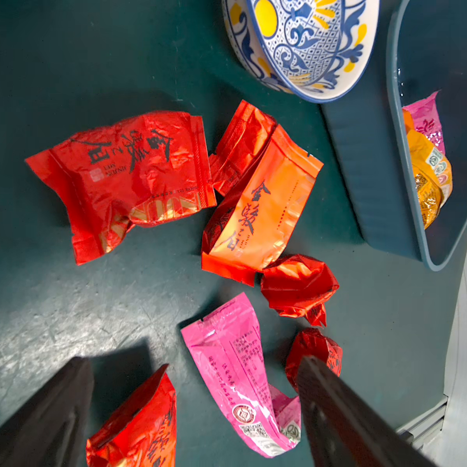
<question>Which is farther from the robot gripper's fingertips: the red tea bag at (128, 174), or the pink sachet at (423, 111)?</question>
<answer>pink sachet</answer>
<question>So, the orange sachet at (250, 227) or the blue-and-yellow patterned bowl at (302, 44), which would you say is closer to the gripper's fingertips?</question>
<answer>orange sachet</answer>
